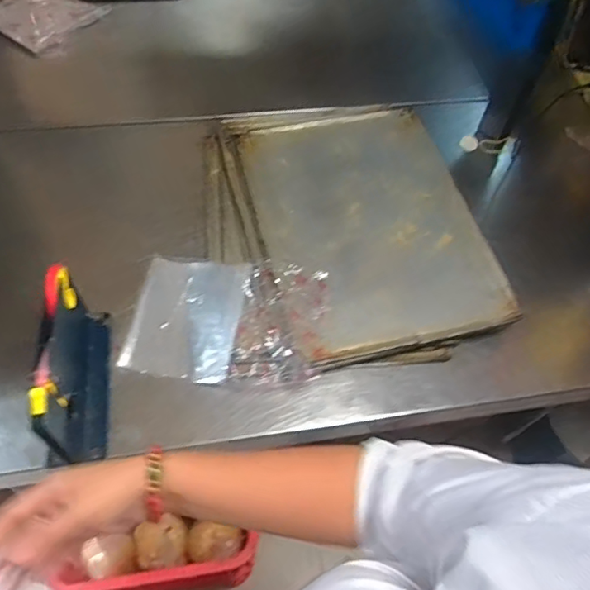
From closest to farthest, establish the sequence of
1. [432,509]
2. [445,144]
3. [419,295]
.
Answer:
[432,509]
[419,295]
[445,144]

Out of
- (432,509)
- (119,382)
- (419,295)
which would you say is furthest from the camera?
(419,295)

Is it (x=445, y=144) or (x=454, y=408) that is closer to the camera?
(x=454, y=408)

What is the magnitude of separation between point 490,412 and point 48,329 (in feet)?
1.873

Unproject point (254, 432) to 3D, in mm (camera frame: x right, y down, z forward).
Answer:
(-52, 179, 717)

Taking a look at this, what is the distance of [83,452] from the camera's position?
0.658 meters

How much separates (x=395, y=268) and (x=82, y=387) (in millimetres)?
464

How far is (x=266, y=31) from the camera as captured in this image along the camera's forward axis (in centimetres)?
144.4

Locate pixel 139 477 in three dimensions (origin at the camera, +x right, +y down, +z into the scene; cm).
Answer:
(-12.8, 15.0, 45.4)

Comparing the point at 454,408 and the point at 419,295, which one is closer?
the point at 454,408

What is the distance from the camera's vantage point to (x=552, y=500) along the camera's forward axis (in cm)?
27.9

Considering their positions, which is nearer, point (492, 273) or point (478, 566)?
point (478, 566)

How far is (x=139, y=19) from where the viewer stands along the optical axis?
49.41 inches

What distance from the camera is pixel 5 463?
2.216 ft

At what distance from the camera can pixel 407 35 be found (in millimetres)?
1371

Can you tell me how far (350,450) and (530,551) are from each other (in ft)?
0.763

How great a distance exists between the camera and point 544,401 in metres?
0.761

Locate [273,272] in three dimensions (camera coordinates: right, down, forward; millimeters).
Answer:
(-31, -32, 785)

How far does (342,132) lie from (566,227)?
0.498m

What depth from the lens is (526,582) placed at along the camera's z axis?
25.5 cm

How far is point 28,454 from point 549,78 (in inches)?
44.99

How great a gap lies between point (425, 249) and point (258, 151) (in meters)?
0.321

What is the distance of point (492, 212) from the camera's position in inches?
43.04
